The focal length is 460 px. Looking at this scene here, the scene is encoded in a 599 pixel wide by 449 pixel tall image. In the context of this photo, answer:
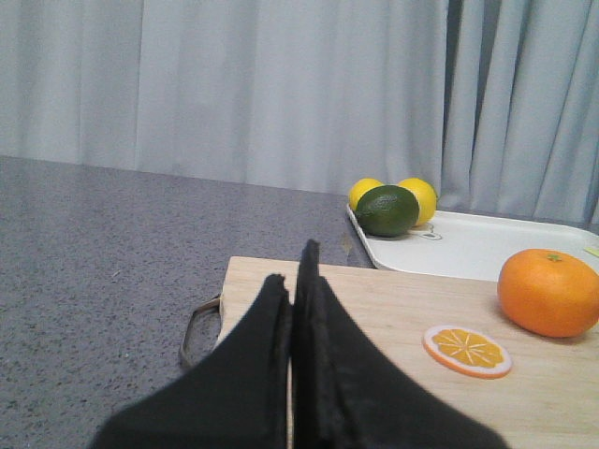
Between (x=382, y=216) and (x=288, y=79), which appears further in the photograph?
(x=288, y=79)

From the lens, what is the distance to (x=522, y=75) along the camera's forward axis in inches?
30.27

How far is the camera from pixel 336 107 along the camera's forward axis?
75.9 centimetres

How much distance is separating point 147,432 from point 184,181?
0.722 meters

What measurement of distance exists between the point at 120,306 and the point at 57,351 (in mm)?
63

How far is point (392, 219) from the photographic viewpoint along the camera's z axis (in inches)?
22.05

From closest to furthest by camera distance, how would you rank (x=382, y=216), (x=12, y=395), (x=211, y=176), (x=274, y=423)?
(x=274, y=423), (x=12, y=395), (x=382, y=216), (x=211, y=176)

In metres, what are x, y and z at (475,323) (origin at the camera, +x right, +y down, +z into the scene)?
(0.138, 0.094, 0.362)

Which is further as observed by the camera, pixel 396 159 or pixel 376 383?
pixel 396 159

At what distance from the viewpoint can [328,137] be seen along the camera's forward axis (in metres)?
0.775

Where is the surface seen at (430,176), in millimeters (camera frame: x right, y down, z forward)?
(226, -48, 795)

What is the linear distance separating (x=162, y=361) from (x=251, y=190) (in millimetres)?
484

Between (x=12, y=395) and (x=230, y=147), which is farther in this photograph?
(x=230, y=147)

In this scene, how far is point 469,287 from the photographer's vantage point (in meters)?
0.429

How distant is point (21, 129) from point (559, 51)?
87.1 centimetres

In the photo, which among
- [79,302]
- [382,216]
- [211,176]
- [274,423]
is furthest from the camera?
[211,176]

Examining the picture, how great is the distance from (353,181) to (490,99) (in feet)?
0.868

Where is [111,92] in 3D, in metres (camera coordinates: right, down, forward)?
(-0.293, -0.174, 0.719)

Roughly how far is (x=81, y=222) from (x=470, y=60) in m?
0.616

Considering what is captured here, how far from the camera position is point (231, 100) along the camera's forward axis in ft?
2.430

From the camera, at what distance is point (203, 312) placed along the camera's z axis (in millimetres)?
348

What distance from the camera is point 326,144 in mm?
778

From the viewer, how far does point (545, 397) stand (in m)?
0.278
